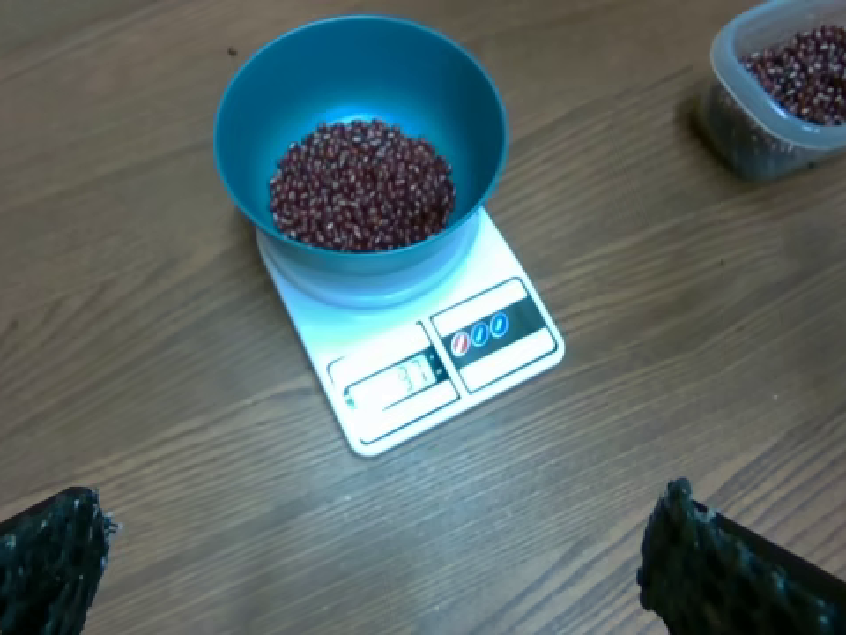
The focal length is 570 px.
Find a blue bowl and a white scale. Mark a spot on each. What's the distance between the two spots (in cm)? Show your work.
Blue bowl: at (360, 67), depth ≈ 37.7 cm
White scale: at (423, 337), depth ≈ 36.5 cm
Difference across the image ≈ 18.2 cm
Depth difference = 37.7 - 36.5 = 1.2 cm
Distance = sqrt(difference across the image^2 + depth difference^2) = sqrt(18.2^2 + 1.2^2) = 18.2 cm
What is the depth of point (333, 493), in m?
0.35
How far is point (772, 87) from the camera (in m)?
0.41
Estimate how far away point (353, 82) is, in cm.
38.5
